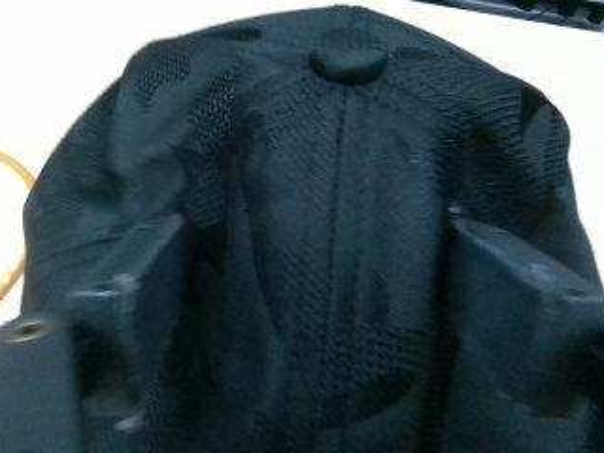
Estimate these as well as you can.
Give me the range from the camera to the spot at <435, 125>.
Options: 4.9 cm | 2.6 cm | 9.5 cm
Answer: 9.5 cm
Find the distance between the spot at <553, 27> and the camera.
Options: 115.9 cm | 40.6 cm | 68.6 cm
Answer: 40.6 cm
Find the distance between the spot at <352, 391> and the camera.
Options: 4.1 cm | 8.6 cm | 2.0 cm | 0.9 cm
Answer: 8.6 cm
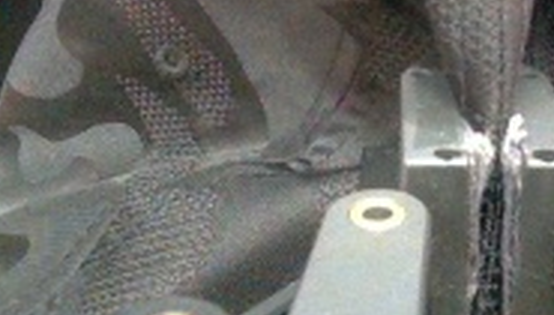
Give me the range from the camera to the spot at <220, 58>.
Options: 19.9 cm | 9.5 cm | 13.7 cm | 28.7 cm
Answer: 13.7 cm
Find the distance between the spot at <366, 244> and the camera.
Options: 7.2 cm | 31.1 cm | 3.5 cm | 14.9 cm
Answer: 7.2 cm
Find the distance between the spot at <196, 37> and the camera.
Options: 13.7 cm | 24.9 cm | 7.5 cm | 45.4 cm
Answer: 13.7 cm
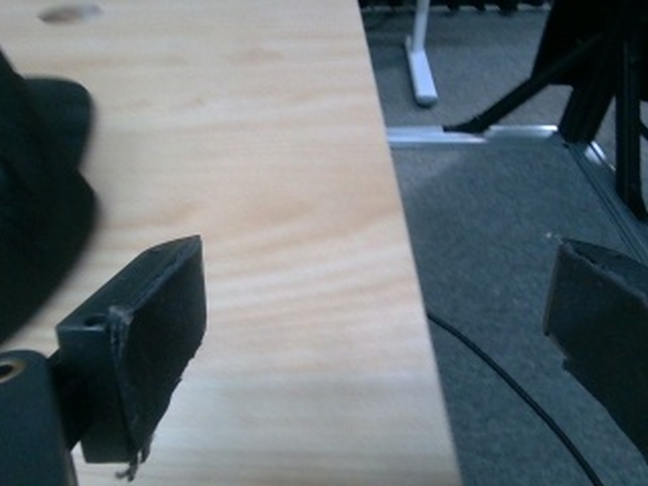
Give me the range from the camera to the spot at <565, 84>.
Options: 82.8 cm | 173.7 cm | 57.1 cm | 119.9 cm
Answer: 119.9 cm
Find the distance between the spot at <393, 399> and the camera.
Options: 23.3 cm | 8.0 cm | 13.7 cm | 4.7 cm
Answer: 13.7 cm
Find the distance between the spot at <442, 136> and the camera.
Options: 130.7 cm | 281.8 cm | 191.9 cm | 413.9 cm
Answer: 130.7 cm
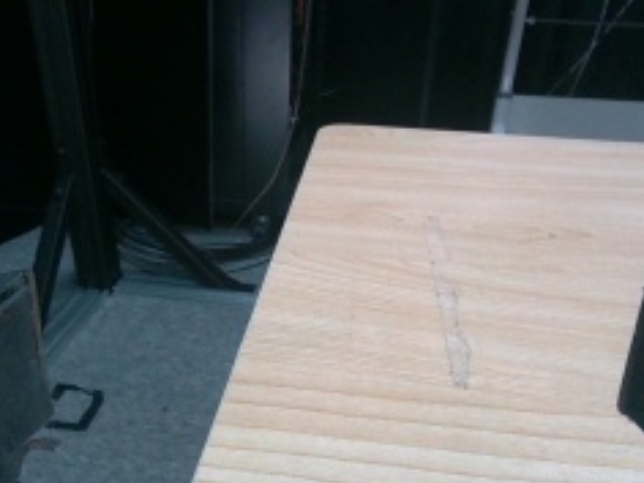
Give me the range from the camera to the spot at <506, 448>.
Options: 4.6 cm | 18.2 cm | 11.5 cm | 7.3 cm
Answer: 18.2 cm
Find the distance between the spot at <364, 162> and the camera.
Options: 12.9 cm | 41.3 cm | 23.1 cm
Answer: 41.3 cm
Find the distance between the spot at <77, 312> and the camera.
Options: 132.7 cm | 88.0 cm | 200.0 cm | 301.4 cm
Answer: 132.7 cm
